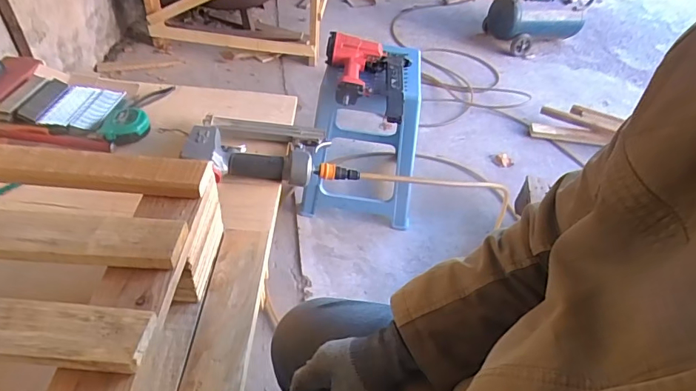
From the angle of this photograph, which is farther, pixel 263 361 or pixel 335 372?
pixel 263 361

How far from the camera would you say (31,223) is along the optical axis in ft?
1.45

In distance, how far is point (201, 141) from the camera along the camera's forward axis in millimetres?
684

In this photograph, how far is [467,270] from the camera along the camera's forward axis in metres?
0.49

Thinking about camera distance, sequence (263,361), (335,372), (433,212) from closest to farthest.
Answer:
1. (335,372)
2. (263,361)
3. (433,212)

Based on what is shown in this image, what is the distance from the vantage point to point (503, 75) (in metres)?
2.31

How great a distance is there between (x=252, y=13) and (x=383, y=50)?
1066 millimetres

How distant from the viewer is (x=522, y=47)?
101.60 inches

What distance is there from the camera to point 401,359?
1.655 feet

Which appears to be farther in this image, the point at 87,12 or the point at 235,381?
the point at 87,12

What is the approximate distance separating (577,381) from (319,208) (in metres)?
1.24

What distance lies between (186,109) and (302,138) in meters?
0.23

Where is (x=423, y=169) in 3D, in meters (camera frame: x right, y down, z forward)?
(0.281, -0.094, 1.670)

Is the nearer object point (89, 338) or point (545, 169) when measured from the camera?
point (89, 338)

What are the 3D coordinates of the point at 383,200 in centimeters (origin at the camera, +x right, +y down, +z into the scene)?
(11.2, 1.5, 143.4)

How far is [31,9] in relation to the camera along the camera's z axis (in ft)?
4.67

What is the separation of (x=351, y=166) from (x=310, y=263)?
0.47 m

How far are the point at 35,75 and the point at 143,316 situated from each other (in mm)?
643

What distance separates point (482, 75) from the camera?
89.22 inches

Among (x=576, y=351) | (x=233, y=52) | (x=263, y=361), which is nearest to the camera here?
(x=576, y=351)

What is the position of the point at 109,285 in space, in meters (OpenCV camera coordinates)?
(-0.226, 0.085, 0.429)

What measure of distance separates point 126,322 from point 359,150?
1388 mm

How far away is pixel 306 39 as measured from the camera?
2.04 metres
